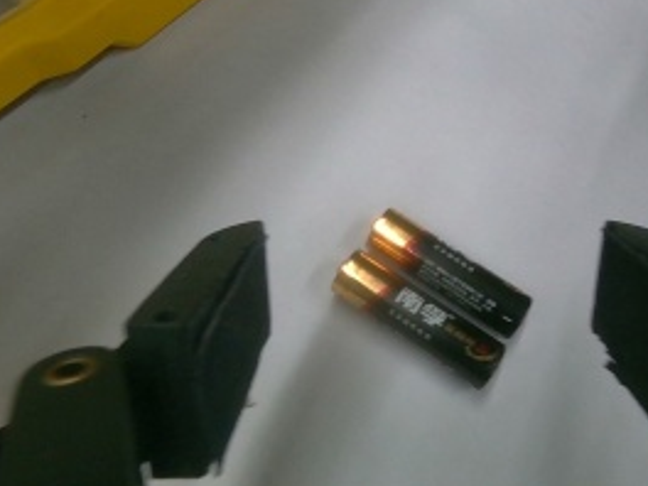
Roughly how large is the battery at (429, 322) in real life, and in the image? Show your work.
Actual size ≈ 4.8 cm
Endpoints: (344, 266), (495, 367)
Size in the image = sqrt((495 - 344)^2 + (367 - 266)^2) = 182 px
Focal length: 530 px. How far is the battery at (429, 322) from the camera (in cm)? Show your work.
Distance = focal length * actual size / size in the image = 530 * 4.8 / 182 = 14.0 cm
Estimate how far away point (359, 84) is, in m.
0.193
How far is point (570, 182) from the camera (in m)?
0.187
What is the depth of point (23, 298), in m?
0.142
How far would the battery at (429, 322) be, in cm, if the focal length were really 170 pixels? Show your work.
Distance = focal length * actual size / size in the image = 170 * 4.8 / 182 = 4.5 cm
